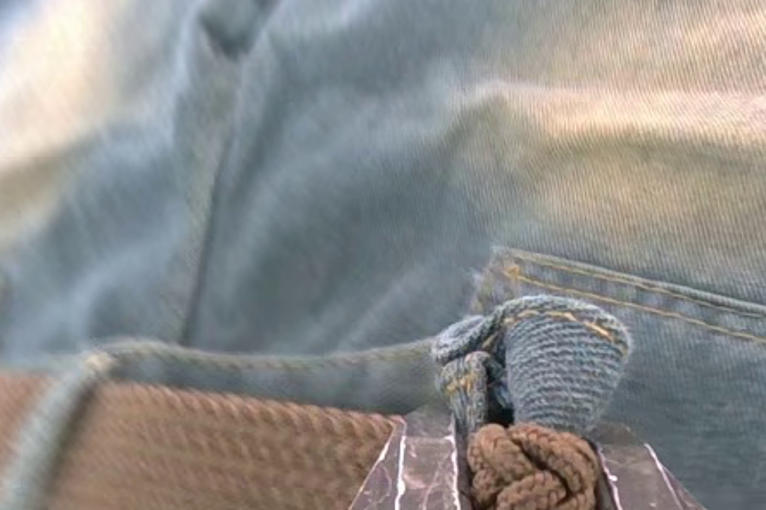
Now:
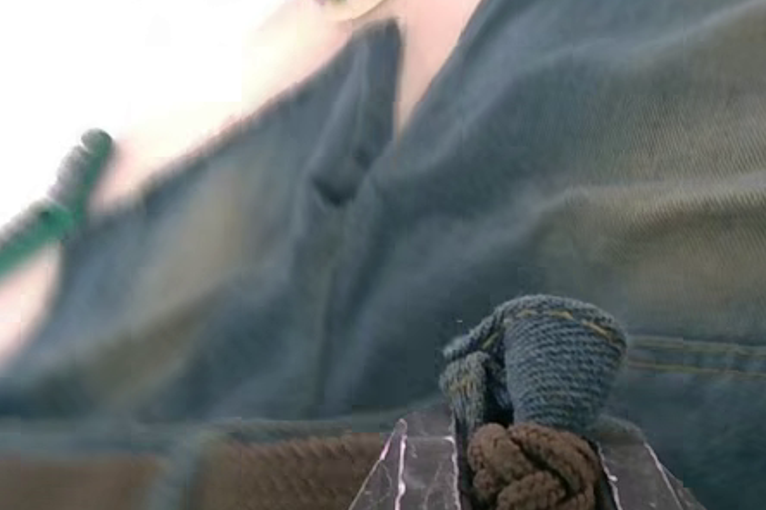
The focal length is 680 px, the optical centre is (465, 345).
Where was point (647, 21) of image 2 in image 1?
out of view
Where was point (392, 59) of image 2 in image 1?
out of view
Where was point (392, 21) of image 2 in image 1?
out of view
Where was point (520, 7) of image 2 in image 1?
out of view
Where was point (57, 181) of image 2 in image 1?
out of view
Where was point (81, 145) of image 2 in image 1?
out of view
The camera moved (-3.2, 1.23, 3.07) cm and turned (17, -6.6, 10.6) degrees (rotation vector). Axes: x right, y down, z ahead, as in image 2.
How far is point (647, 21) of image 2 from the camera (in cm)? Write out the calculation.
In image 1: out of view, so can't triangulate
Depth by eye ≈ 22.6 cm
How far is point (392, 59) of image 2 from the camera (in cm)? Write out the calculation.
In image 1: out of view, so can't triangulate
Depth by eye ≈ 32.9 cm
